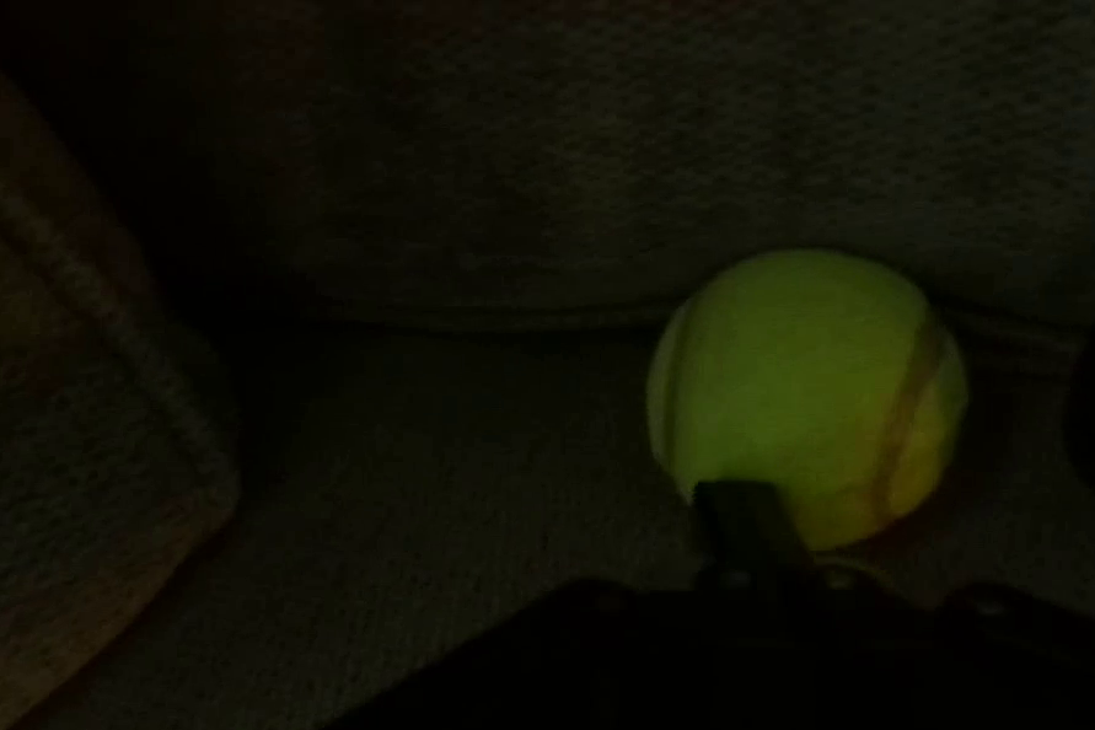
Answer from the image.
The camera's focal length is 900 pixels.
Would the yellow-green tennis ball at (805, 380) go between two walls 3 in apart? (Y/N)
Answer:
Y
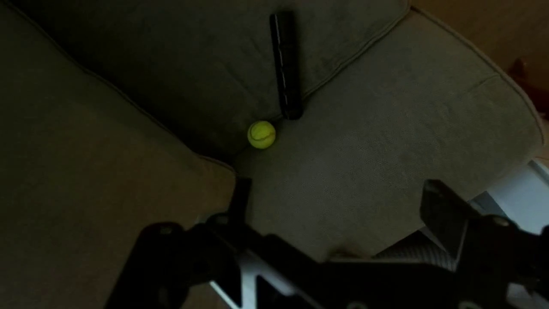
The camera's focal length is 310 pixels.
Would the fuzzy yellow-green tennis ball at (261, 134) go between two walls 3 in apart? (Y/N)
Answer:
Y
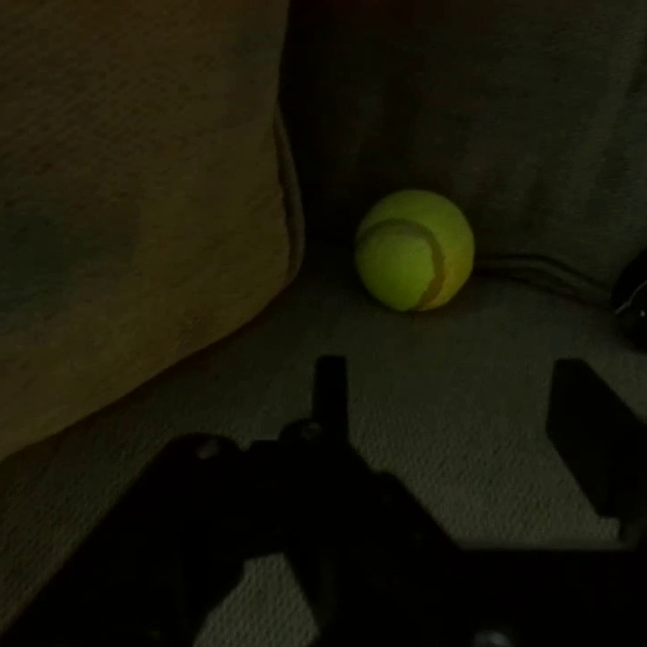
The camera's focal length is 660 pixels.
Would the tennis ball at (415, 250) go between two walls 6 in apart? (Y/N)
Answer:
Y
